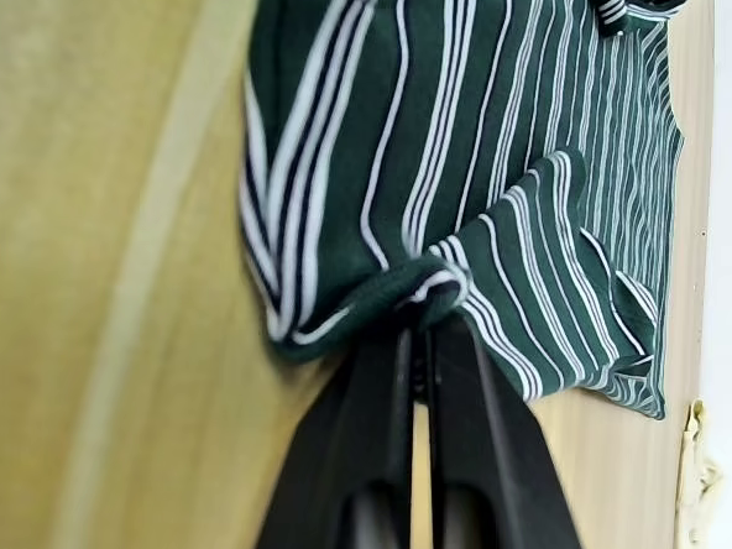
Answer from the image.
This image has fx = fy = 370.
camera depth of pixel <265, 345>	8 centimeters
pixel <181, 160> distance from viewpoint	7 centimeters
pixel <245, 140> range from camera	8 centimeters
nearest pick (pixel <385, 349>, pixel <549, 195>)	pixel <385, 349>
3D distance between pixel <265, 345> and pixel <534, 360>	12 centimeters
